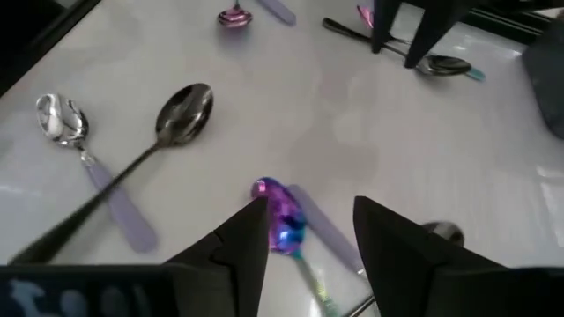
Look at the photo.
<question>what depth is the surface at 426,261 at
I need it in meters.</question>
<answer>0.061 meters</answer>
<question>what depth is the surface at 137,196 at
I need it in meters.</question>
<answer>0.239 meters</answer>
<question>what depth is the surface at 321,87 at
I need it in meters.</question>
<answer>0.342 meters</answer>
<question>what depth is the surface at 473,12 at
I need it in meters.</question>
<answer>0.470 meters</answer>
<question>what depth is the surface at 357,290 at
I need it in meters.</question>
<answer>0.235 meters</answer>
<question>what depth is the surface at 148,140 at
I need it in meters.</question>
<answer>0.266 meters</answer>
